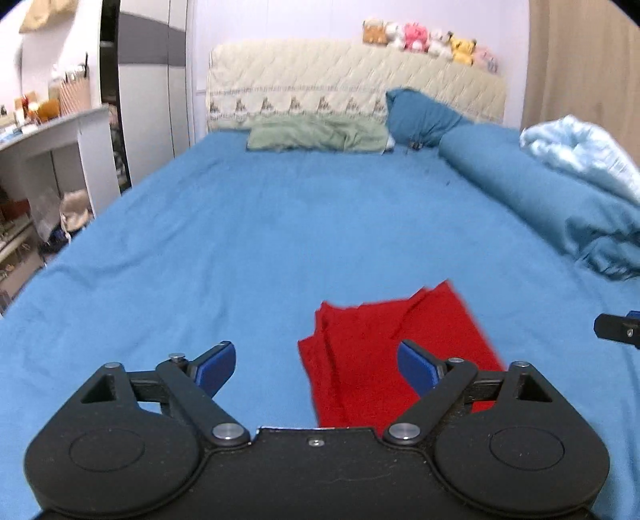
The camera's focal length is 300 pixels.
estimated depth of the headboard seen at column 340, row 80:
133.6 cm
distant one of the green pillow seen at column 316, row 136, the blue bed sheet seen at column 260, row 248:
the green pillow
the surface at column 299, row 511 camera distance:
4.0 cm
